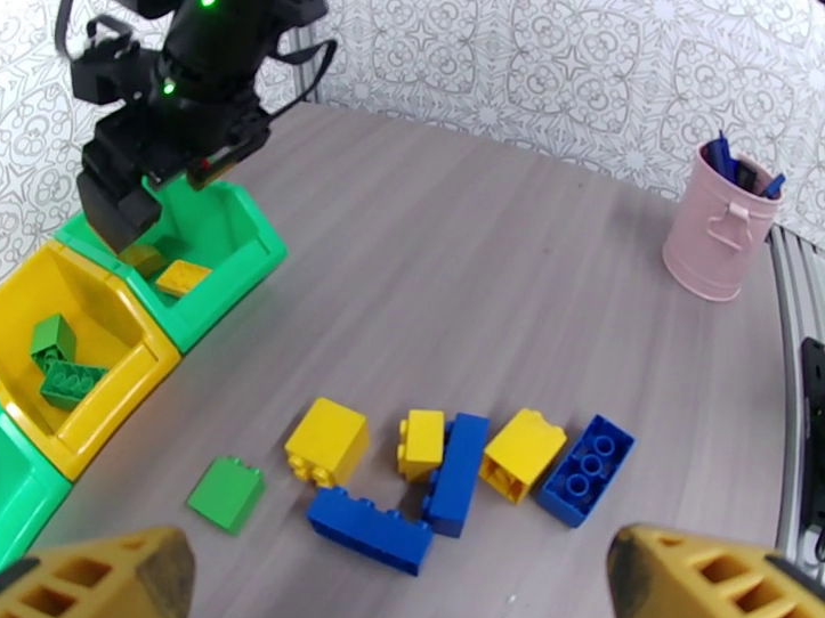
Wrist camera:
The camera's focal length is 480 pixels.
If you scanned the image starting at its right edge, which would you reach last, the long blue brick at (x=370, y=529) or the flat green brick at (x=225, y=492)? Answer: the flat green brick
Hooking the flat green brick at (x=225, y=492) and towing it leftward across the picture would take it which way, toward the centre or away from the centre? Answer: away from the centre
